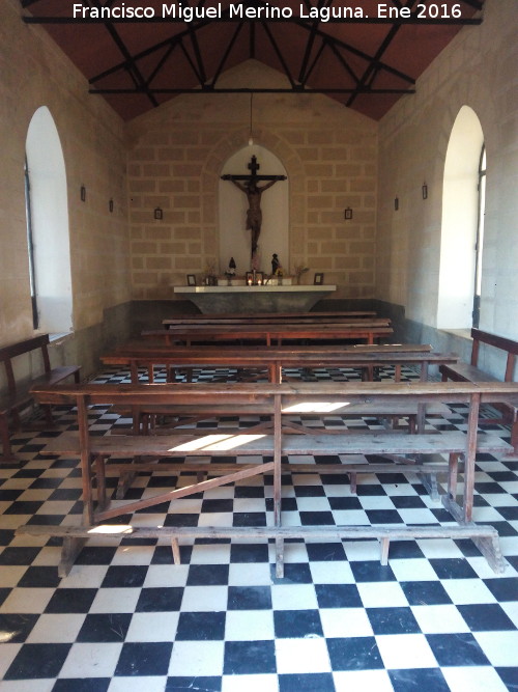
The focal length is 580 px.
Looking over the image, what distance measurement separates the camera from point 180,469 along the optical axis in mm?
3615

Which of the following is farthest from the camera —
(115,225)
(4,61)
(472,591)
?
(115,225)

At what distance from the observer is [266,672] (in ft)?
7.08

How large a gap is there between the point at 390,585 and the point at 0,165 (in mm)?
4446

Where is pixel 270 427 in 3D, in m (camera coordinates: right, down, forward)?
(0.09, 0.62, 4.36)

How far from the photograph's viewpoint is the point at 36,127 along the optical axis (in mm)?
6234

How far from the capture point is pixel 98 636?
2.38m

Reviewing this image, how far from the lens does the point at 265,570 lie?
112 inches

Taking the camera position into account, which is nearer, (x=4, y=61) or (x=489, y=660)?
(x=489, y=660)

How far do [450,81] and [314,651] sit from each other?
20.2 ft

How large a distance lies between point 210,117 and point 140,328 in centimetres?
381

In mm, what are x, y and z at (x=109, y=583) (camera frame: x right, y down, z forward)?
(-711, 1127, 2754)

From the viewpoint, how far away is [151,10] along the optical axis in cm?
649

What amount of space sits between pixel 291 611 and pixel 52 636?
1.00 meters

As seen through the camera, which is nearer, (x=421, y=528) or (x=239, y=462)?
(x=421, y=528)

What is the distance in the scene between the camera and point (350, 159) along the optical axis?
32.8 ft

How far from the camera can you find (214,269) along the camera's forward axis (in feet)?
33.4

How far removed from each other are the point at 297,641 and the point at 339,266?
333 inches

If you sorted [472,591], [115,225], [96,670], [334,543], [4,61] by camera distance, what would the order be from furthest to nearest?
[115,225], [4,61], [334,543], [472,591], [96,670]

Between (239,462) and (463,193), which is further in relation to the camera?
(463,193)

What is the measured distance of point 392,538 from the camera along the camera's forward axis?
9.65 feet

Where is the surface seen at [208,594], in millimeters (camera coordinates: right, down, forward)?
(-230, 1139, 2656)

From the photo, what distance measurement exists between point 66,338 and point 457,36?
17.6ft
